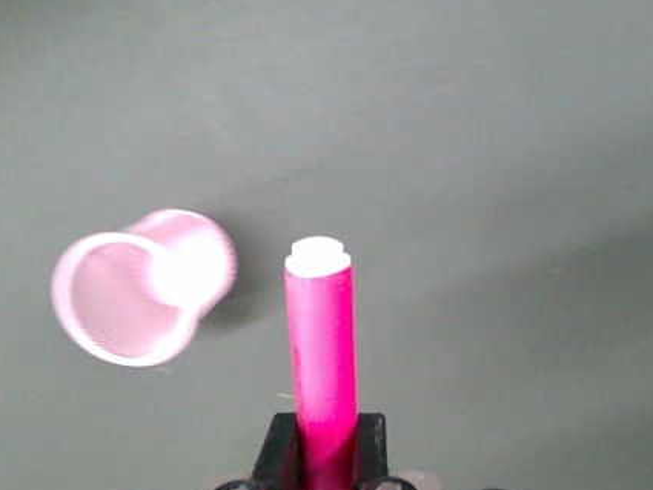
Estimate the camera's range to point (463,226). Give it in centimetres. 43.6 cm
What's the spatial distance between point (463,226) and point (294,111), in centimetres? 14.9 cm
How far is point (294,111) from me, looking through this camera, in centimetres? 43.4 cm
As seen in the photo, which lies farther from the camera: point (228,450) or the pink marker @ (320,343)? point (228,450)
